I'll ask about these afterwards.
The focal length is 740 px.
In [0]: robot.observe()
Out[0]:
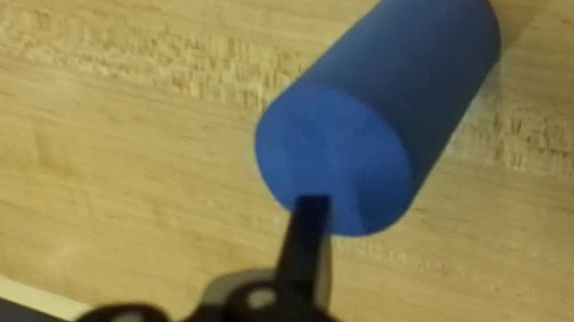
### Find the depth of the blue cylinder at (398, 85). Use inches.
About 6.0in

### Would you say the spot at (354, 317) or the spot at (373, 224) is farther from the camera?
The spot at (354, 317)

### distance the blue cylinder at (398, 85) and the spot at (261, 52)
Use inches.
About 4.0in

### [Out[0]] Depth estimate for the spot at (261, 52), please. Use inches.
About 9.7in

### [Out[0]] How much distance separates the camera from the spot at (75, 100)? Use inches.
About 11.8in

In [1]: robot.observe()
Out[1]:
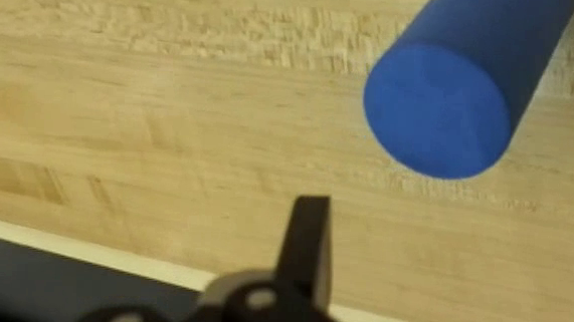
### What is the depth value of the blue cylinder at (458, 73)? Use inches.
About 6.2in

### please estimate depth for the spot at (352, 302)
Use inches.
About 13.6in

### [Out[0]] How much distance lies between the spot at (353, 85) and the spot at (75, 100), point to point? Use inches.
About 7.1in

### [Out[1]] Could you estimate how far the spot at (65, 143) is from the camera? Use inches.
About 15.4in

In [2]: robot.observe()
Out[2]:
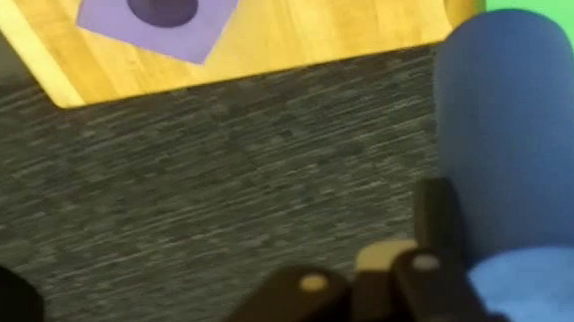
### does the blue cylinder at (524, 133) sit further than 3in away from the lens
Yes

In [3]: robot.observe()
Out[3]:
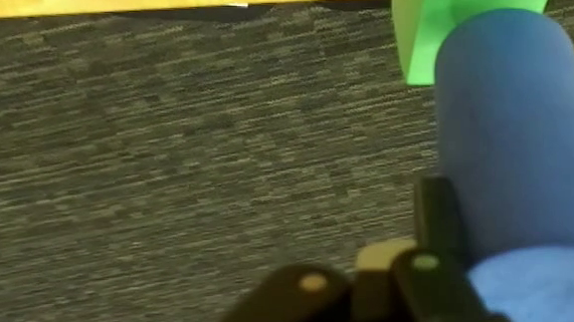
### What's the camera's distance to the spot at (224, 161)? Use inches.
About 97.0in

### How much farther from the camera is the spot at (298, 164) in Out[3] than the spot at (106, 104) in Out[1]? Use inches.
84.2in

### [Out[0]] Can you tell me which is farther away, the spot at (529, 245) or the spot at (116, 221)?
The spot at (116, 221)

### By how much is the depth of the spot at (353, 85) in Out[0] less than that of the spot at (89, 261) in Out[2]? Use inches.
108.7in

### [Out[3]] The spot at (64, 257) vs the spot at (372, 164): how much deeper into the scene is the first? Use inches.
About 16.4in

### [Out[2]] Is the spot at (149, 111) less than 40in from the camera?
No

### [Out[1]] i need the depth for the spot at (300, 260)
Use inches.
About 5.1in

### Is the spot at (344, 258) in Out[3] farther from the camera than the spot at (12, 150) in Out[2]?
Yes

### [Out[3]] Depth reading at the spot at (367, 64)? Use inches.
About 82.5in

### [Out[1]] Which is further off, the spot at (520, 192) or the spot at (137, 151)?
The spot at (137, 151)

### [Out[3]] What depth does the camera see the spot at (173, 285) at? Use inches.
About 123.9in

